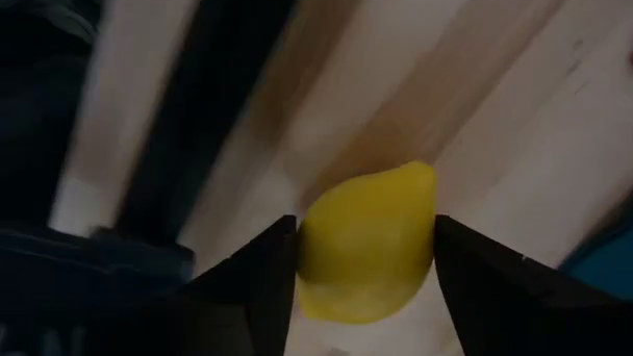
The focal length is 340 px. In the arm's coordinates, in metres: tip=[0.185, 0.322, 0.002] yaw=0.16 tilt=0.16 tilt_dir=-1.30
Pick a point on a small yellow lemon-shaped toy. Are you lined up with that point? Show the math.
Small yellow lemon-shaped toy: at (366, 243)
Going straight down, the gripper lands at: (366, 233)
Offset right in the image ~ -0.002 m
Offset up in the image ~ 0.011 m (measured in the arm's xy plane; from this camera angle, the point appears below the landing spot)
Image right, in the arm's axes = (cos(yaw), sin(yaw)) = (cos(0.16), sin(0.16)) = (0.987, 0.159)
Image up, in the arm's axes = (-sin(yaw), cos(yaw)) = (-0.159, 0.987)
Move = offset right * image right + offset up * image up = -0.002 * (0.987, 0.159) + 0.011 * (-0.159, 0.987) = (-0.004, 0.011) m
Goal = tip + move = (0.185, 0.322) + (-0.004, 0.011) = (0.181, 0.333) m
Length of the move = sqrt((-0.004)**2 + 0.011**2) = 0.012 m
Lined up (within 0.02 m)? 0.012 < 0.02, so yes
